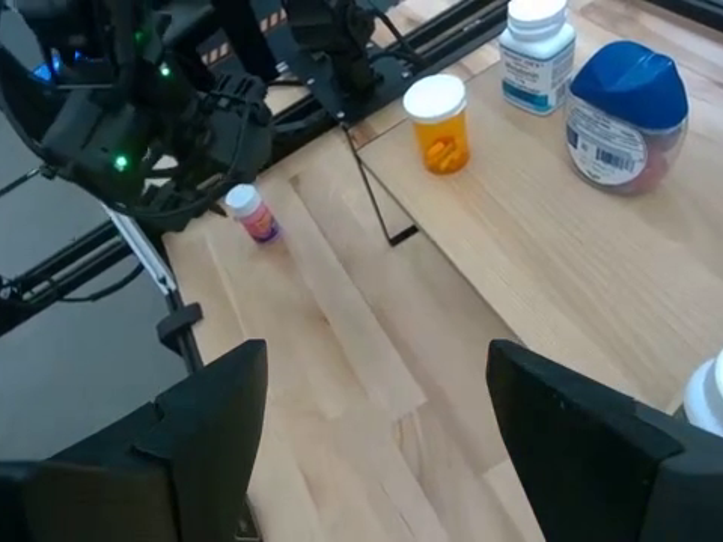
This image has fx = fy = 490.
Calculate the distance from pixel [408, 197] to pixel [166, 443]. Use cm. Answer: The real-world distance between pixel [408, 197] and pixel [166, 443] is approximately 35.8 cm.
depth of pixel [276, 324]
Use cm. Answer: The distance from the camera to pixel [276, 324] is 55.4 cm.
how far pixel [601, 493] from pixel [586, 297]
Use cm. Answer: distance from pixel [601, 493] to pixel [586, 297] is roughly 27.0 cm
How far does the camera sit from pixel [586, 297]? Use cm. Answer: The estimated depth of pixel [586, 297] from the camera is 31.8 cm.
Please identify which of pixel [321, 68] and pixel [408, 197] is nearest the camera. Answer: Between pixel [321, 68] and pixel [408, 197], the one more in the foreground is pixel [408, 197].
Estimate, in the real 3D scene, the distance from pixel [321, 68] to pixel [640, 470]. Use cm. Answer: The distance from pixel [321, 68] to pixel [640, 470] is 76.7 cm.
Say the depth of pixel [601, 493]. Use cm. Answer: Measured from the camera, pixel [601, 493] is 7.1 cm away.
